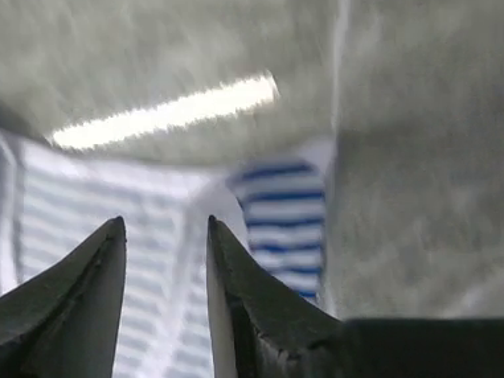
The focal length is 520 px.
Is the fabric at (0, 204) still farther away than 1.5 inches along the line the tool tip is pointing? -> yes
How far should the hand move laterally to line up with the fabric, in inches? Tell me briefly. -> 3.1 inches left, more or less.
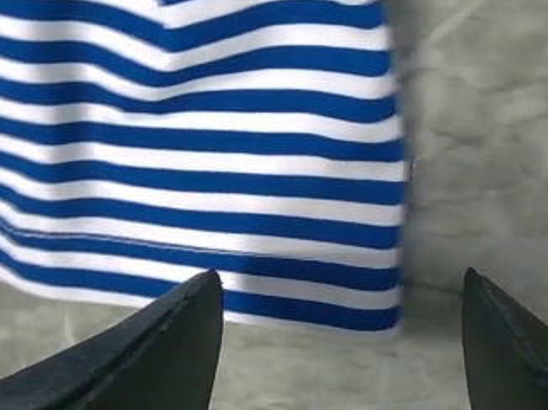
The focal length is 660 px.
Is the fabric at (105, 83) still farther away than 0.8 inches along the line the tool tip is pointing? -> yes
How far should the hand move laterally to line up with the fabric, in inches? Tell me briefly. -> 2.2 inches left, more or less.
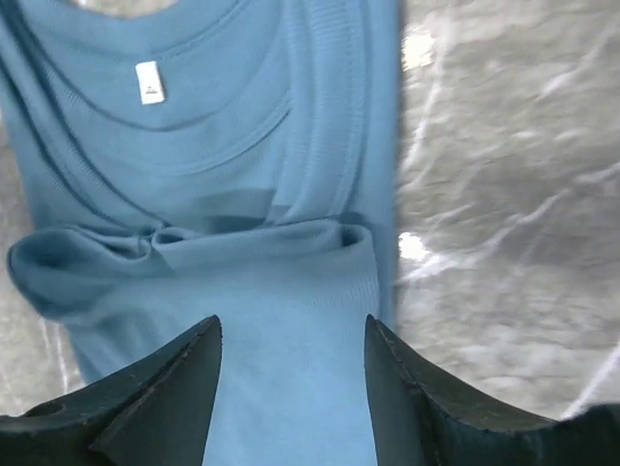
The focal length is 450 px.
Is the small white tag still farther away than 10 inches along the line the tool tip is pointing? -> no
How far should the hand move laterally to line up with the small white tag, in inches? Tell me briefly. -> 2.6 inches left, more or less.
